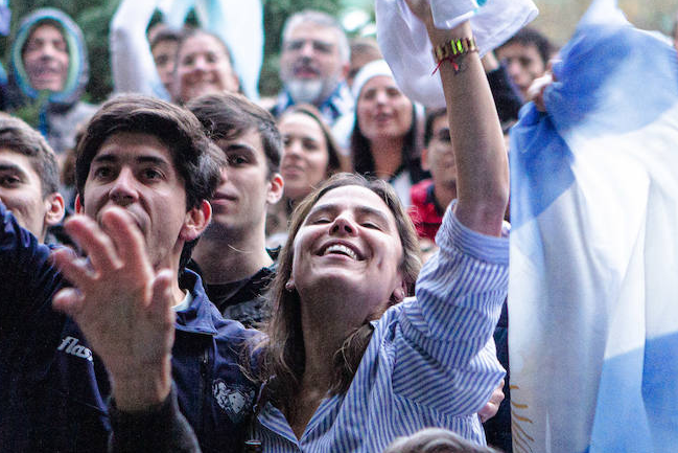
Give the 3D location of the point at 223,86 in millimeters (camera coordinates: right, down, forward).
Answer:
(-492, -592, 6870)

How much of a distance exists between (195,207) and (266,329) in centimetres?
33

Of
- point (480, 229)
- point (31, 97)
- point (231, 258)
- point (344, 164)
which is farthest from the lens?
point (31, 97)

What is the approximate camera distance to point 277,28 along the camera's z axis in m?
10.4

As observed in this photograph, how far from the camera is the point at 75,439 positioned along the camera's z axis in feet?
10.4

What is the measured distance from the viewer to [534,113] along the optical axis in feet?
11.4

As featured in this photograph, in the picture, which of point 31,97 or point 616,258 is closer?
point 616,258

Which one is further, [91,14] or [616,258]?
[91,14]

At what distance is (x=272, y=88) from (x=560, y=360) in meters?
7.18

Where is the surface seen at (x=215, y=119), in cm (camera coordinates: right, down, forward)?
(-36, -31, 477)

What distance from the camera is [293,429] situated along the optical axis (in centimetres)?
340

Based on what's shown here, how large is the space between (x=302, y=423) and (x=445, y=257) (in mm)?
504

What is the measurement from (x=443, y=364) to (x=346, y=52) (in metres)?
5.32

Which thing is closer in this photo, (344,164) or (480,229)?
(480,229)

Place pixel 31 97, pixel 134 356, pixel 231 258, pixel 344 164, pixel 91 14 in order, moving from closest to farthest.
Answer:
pixel 134 356
pixel 231 258
pixel 344 164
pixel 31 97
pixel 91 14

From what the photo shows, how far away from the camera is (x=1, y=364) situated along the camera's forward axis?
3259mm

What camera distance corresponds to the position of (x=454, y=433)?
3133 mm

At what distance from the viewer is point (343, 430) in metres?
3.30

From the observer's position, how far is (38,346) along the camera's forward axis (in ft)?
10.6

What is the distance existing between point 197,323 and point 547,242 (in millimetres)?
763

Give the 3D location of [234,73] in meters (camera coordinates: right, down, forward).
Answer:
(-0.46, -0.68, 7.20)

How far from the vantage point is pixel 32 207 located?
4.88m

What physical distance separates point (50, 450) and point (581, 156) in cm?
125
